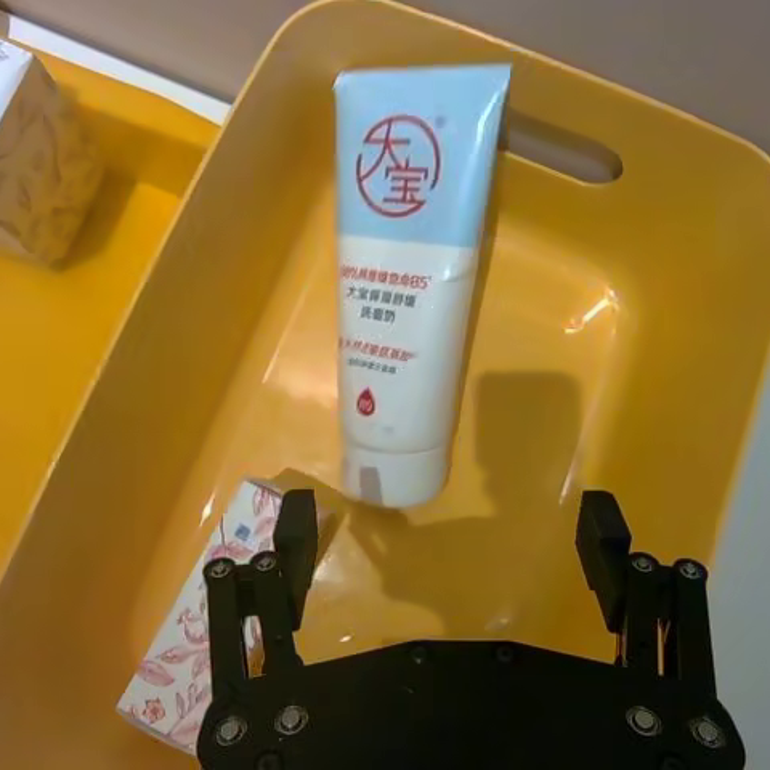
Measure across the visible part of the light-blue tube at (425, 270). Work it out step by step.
True size: about 17.5 cm
Endpoints: (421, 67), (430, 497)
Size in pixels = sqrt((430 - 421)^2 + (497 - 67)^2) = 430 px
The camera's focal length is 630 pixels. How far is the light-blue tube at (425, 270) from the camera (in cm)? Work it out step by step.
Depth = focal length * true size / size in pixels = 630 * 17.5 / 430 = 25.6 cm
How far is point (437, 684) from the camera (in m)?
0.116
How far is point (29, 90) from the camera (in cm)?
23.8
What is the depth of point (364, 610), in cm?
31.5
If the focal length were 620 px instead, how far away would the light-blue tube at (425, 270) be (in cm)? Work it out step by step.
Depth = focal length * true size / size in pixels = 620 * 17.5 / 430 = 25.2 cm
